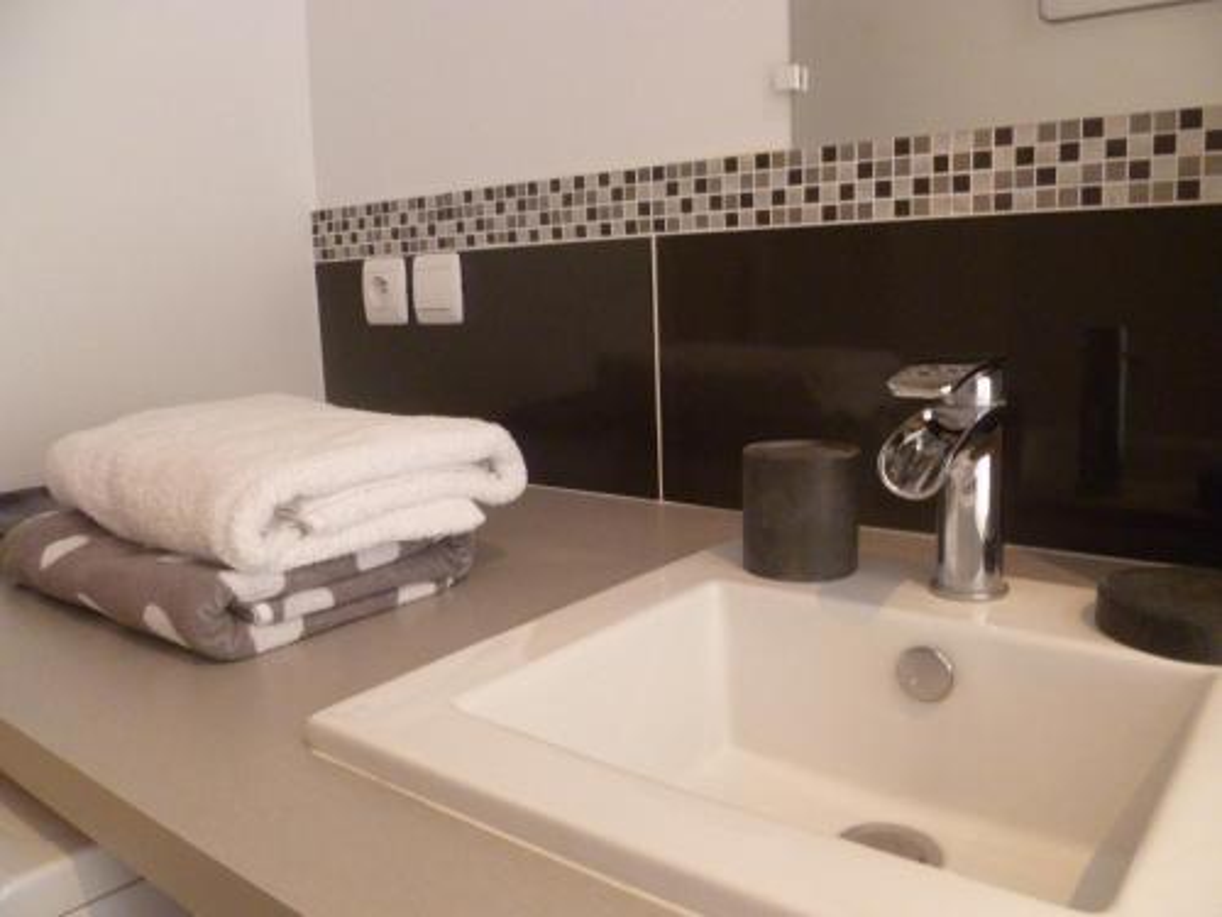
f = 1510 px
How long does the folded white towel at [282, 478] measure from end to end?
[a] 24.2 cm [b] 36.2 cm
[b] 36.2 cm
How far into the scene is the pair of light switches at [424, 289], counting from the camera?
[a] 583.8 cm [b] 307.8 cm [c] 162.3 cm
[c] 162.3 cm
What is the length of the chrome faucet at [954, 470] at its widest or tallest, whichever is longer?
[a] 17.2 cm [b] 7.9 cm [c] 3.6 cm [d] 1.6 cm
[a] 17.2 cm
